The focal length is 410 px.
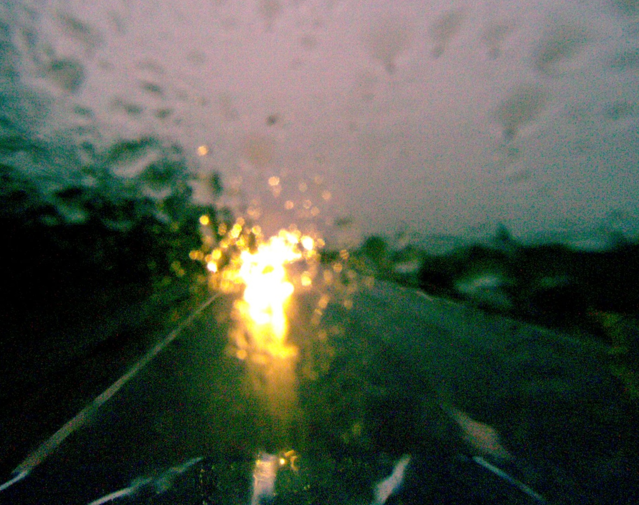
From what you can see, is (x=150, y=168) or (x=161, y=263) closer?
(x=161, y=263)

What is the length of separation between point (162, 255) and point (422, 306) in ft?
68.3

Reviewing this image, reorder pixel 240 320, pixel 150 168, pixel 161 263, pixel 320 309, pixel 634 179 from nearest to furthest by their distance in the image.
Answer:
1. pixel 634 179
2. pixel 240 320
3. pixel 320 309
4. pixel 161 263
5. pixel 150 168

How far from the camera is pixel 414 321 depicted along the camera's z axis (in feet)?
31.4

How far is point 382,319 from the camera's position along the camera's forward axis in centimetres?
958

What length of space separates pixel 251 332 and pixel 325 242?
5.56m

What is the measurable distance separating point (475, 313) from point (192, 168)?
31.2m

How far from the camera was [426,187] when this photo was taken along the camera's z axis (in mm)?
2368

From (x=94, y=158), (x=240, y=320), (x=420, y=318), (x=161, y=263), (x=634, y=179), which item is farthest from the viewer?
(x=161, y=263)

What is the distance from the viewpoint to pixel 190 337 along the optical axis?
7534 mm

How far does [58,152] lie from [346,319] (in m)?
11.0

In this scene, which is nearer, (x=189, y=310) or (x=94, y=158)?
(x=189, y=310)

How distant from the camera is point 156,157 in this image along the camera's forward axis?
3359cm

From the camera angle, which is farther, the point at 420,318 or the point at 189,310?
the point at 189,310

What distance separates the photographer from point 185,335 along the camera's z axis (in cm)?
782

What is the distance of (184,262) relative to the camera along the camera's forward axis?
34824 millimetres

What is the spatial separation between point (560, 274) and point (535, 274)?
2.17 meters

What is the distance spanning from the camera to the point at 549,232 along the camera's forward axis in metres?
2.42

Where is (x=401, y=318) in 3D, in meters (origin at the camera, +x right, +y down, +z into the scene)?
(1.82, 1.52, 9.74)

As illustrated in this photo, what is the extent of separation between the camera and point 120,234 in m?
19.7

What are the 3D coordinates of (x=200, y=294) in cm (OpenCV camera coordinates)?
(-495, 171, 1627)

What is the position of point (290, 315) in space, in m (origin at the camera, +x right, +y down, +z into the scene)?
(-0.75, 1.54, 9.91)

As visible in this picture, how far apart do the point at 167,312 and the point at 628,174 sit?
1155 cm
